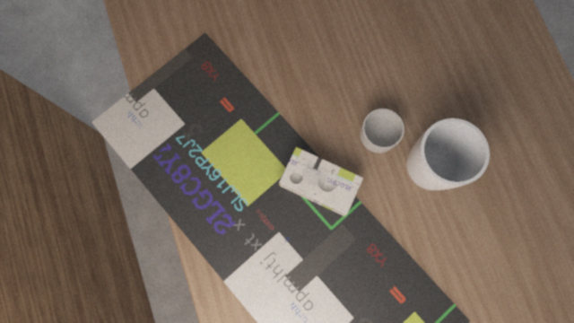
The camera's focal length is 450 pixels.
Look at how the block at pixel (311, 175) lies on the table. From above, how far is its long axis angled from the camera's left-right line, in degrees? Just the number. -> 25
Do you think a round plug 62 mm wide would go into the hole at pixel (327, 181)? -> no
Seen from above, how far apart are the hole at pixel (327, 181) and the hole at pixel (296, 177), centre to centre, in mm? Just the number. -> 45
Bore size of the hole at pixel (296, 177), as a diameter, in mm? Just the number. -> 19
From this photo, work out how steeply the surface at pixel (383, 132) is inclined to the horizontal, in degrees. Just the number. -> 0
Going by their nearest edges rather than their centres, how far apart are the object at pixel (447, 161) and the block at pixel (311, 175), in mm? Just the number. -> 72
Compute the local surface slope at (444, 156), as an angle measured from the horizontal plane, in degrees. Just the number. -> 0
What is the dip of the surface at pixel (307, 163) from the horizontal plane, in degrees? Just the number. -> 0
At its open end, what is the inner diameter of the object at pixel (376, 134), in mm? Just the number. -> 56
